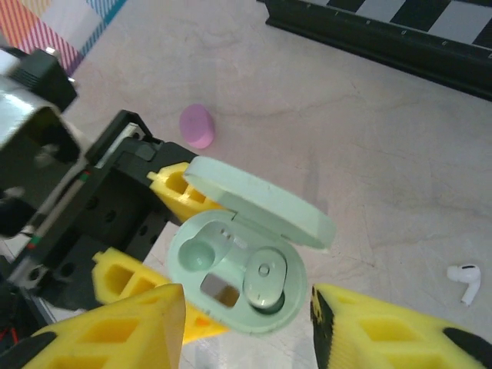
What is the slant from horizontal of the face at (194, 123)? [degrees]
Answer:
1
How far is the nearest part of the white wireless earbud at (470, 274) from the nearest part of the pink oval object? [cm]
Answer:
28.0
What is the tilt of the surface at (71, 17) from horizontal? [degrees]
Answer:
90
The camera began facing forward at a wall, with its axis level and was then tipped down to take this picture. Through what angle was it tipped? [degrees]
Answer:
60
